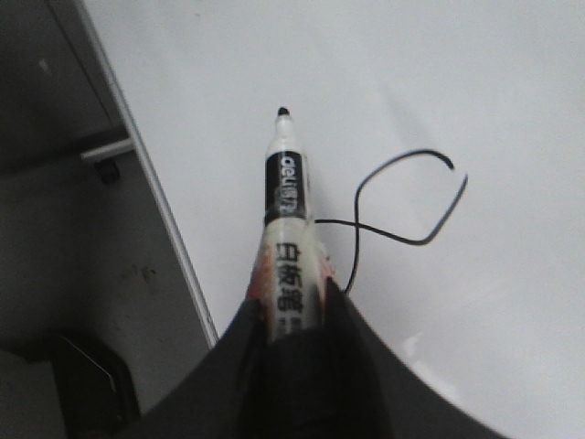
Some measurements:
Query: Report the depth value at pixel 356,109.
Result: around 26.8 cm
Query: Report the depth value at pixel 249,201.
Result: around 35.2 cm
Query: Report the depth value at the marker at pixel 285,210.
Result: around 13.3 cm
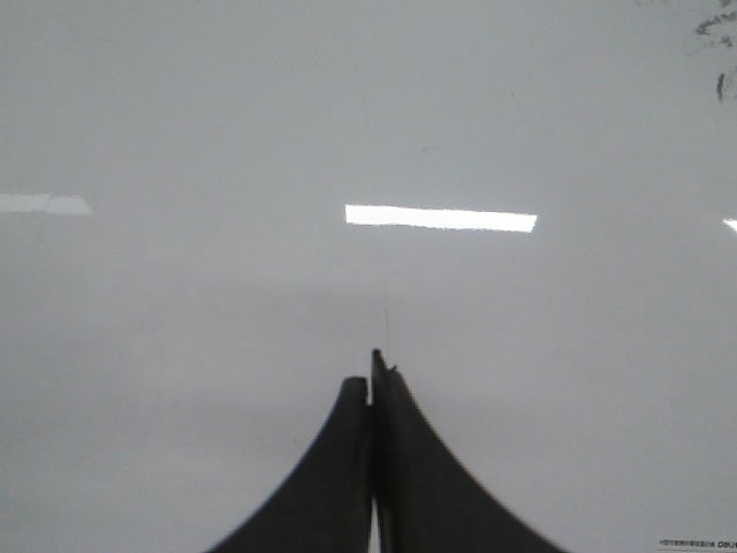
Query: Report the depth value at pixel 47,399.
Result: around 32.5 cm
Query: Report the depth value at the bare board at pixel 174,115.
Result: around 31.8 cm
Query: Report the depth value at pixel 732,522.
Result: around 28.6 cm
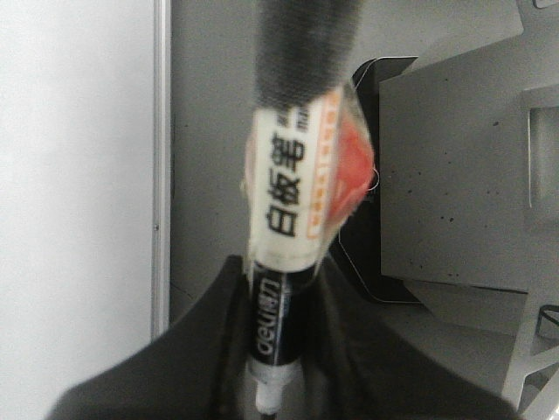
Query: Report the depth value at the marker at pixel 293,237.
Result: around 9.3 cm
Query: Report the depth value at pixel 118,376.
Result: around 6.4 cm
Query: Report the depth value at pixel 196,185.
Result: around 104.6 cm
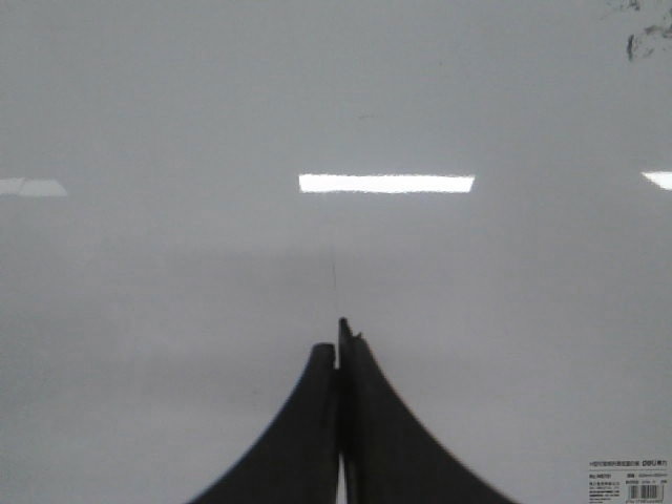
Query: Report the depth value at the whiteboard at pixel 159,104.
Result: around 30.9 cm
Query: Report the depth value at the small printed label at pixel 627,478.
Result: around 29.0 cm
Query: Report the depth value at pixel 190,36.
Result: around 30.8 cm
